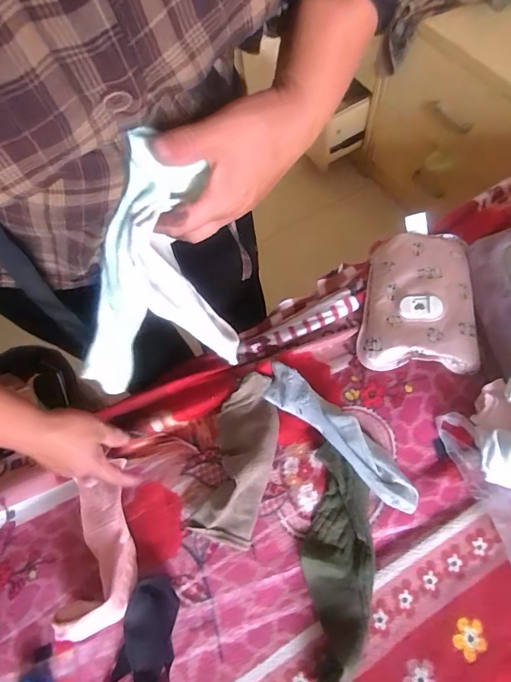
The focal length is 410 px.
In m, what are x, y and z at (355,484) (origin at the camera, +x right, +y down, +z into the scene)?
(0.119, 0.171, 0.485)

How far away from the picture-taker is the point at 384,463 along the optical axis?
1.608 feet

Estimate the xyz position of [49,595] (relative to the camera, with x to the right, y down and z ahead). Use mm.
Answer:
(-238, 294, 467)

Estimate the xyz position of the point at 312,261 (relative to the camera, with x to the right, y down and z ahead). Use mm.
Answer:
(214, -294, 1542)

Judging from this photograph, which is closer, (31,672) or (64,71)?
(64,71)

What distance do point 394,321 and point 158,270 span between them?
38.4cm

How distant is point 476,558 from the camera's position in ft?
1.572

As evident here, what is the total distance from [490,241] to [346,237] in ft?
2.836

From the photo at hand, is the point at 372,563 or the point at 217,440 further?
the point at 217,440

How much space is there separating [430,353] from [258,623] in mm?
393

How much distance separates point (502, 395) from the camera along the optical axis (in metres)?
0.518

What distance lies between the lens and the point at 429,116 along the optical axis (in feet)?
3.201

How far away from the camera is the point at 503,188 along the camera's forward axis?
2.462 ft

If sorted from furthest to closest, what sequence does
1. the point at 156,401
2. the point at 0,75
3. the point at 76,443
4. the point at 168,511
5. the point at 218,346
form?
the point at 156,401
the point at 168,511
the point at 76,443
the point at 218,346
the point at 0,75

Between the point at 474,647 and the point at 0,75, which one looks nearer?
the point at 0,75

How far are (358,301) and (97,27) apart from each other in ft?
1.770

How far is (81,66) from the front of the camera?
15.3cm

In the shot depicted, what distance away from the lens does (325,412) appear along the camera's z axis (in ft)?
1.709

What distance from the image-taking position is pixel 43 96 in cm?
15.3

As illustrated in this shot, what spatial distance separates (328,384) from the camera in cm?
57.4

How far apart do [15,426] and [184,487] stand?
0.231 meters

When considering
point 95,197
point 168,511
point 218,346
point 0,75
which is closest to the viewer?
point 0,75

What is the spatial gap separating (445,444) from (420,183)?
34.90 inches
